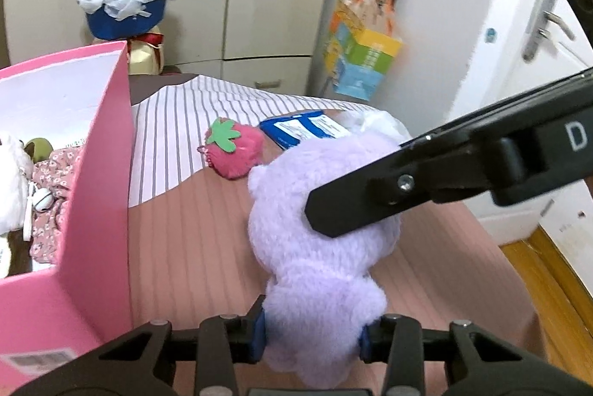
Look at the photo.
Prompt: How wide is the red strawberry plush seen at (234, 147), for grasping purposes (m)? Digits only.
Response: 0.058

